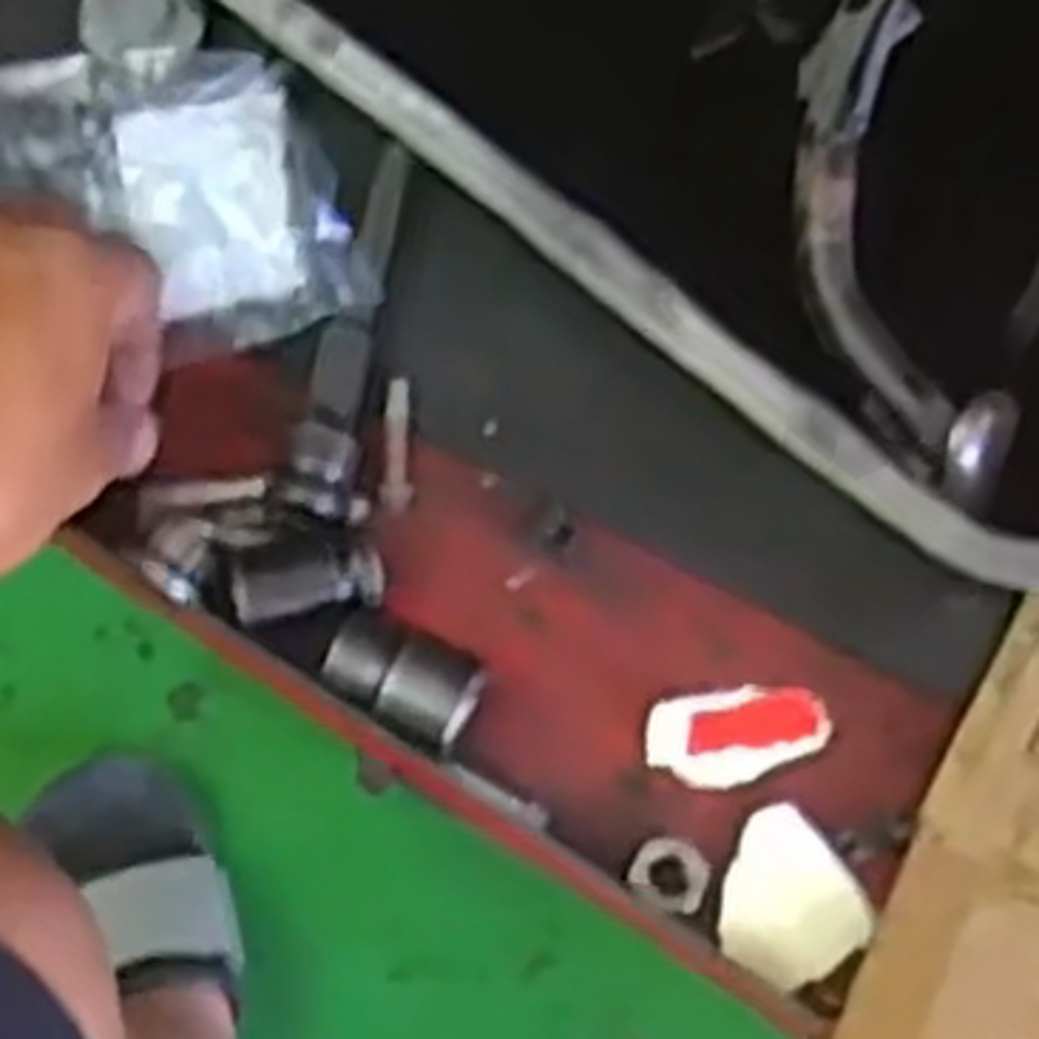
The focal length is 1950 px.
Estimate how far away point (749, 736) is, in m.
0.513
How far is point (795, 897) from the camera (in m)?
0.497
